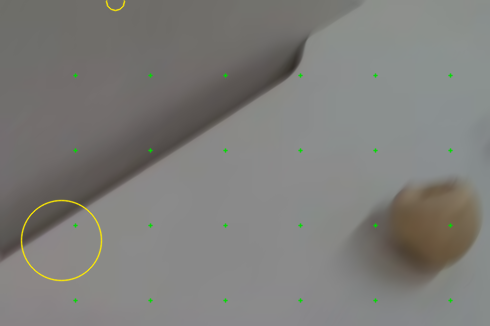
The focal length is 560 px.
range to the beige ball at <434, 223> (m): 0.346
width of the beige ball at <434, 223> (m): 0.056
